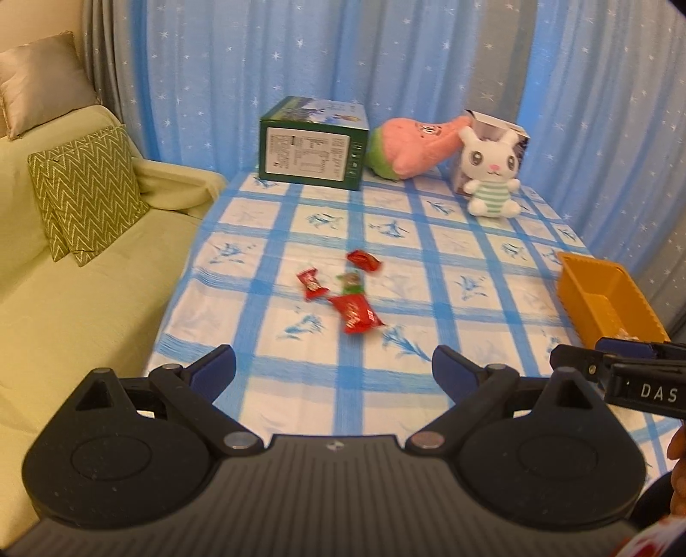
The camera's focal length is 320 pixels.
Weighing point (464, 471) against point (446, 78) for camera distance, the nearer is point (464, 471).
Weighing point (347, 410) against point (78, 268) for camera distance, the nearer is point (347, 410).
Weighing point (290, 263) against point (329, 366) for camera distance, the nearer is point (329, 366).
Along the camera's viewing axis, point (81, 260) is 81.0cm out.
